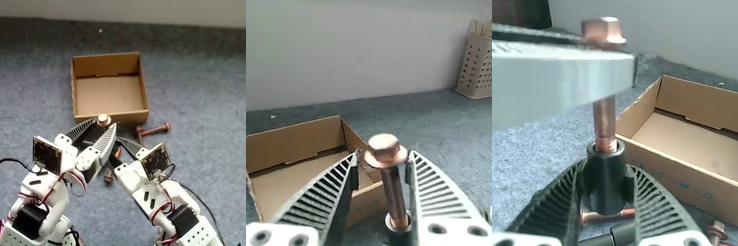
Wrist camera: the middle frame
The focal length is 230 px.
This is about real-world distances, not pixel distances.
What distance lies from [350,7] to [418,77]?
0.842 ft

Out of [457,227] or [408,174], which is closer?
[457,227]

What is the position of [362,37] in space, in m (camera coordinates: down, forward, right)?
(-0.179, 0.488, -0.013)

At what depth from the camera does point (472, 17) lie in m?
0.58

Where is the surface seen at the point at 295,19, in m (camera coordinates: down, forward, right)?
(-0.184, 0.415, -0.131)

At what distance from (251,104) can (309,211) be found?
16.95 inches

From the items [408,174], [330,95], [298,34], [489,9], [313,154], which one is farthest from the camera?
[489,9]

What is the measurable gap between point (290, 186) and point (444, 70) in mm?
506

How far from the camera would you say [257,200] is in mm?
288

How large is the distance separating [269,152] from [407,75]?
39.0 centimetres

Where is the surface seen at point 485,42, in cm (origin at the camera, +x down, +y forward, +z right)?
(-19.5, 56.3, 28.3)

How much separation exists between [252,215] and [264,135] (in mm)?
102

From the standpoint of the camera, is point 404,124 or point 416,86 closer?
point 404,124

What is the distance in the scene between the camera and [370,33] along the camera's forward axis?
0.49 m

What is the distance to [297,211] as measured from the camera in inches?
3.49

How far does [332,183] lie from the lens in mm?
106

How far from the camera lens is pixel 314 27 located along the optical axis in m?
0.44

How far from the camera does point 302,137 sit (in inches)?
13.63

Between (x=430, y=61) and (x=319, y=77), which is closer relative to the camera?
(x=319, y=77)

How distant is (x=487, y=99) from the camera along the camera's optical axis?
0.65 m

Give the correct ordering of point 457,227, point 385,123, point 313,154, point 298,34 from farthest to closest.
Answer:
point 385,123 → point 298,34 → point 313,154 → point 457,227

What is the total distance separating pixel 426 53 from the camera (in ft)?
1.91

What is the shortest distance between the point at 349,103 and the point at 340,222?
44.8 cm
